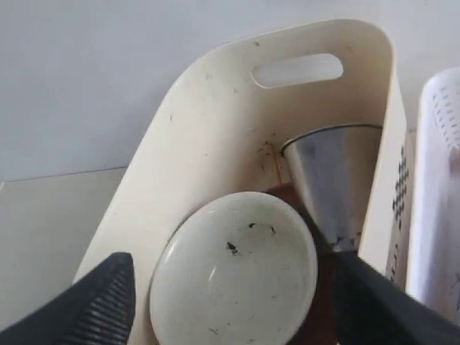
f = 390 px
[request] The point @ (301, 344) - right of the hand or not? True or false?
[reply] True
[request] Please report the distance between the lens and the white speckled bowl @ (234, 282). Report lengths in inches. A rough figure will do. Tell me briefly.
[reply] It's about 12 inches away.
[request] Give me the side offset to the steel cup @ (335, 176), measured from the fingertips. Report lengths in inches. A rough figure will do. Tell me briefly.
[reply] From here, 3 inches right.
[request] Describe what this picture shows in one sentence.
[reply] A cream-coloured bin with a handle slot holds a round whitish dish with dark marks and a silvery metal cup, with a white container to its right and dark gripper fingers at the bottom of the view.
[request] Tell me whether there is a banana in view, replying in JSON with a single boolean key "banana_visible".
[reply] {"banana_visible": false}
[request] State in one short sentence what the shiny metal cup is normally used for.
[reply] It is normally used for holding drinks.
